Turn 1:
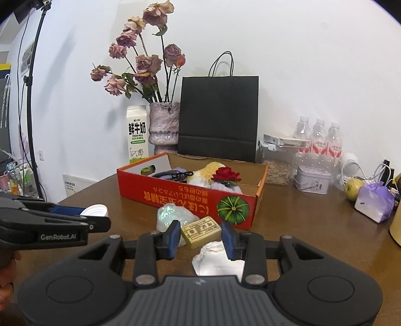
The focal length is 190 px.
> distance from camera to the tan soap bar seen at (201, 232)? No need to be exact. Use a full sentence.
The tan soap bar seen at (201, 232) lies at roughly 14 centimetres from the camera.
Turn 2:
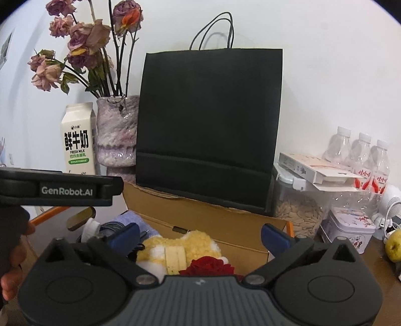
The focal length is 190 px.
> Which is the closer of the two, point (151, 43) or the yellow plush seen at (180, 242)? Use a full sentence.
For point (151, 43) versus the yellow plush seen at (180, 242), closer to the camera is the yellow plush seen at (180, 242).
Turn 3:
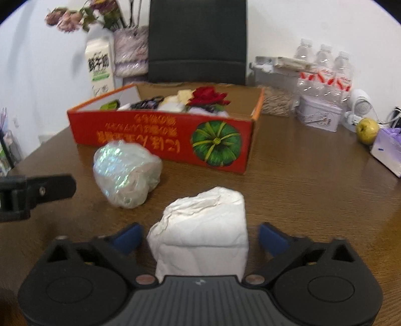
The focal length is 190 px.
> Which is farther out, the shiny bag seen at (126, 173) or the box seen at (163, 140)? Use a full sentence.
From the camera's viewpoint, the farther of the shiny bag seen at (126, 173) and the box seen at (163, 140) is the box.
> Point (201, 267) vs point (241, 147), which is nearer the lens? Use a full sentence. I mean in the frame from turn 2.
When point (201, 267) and point (241, 147) are compared by distance to the camera, the closer is point (201, 267).
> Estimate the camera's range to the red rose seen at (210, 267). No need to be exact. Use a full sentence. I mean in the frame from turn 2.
The distance from the camera to the red rose seen at (210, 267) is 15 centimetres.
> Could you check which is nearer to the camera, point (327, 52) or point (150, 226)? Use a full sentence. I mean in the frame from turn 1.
Checking point (327, 52) against point (150, 226), the one with less depth is point (150, 226).
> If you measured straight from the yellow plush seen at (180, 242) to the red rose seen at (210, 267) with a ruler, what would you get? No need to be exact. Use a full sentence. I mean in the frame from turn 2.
Between the yellow plush seen at (180, 242) and the red rose seen at (210, 267), the distance is 5 centimetres.
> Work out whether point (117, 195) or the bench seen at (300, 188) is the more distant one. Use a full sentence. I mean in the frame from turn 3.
Comparing the bench seen at (300, 188) and point (117, 195), the more distant object is the bench seen at (300, 188).
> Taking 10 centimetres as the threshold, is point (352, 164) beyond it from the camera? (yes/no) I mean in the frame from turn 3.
yes
